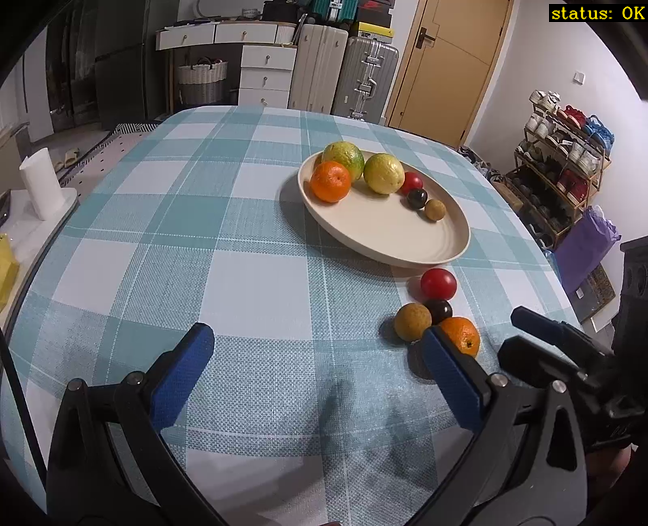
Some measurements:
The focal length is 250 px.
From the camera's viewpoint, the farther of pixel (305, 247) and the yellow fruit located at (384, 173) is the yellow fruit located at (384, 173).
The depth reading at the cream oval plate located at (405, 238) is 27cm.
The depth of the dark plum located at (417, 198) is 30cm.
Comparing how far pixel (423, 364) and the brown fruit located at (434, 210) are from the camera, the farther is the brown fruit located at (434, 210).
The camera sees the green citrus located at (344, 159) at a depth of 28cm.
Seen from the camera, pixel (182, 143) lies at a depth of 34cm.
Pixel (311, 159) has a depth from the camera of 30cm.
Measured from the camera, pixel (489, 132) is 187cm away.
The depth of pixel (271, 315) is 18cm.
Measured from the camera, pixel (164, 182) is 27cm away.
